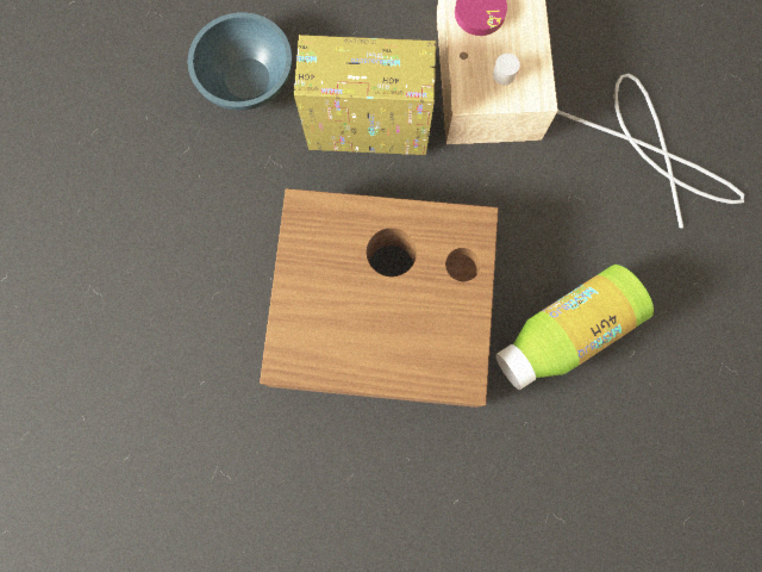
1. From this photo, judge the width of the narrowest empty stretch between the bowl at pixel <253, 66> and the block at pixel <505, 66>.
0.12 m
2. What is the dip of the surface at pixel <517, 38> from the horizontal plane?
0°
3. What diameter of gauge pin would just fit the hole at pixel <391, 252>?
0.04 m
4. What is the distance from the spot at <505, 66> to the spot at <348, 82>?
0.12 m
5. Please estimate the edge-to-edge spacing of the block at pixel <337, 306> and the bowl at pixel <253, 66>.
0.08 m
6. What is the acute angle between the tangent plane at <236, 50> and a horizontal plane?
45°
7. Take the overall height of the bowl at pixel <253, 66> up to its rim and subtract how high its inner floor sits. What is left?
0.03 m
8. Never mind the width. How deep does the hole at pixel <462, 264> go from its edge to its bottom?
0.02 m
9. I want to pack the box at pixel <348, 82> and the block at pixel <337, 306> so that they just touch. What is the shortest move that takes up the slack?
0.05 m
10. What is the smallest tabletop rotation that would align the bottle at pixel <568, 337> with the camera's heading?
59°
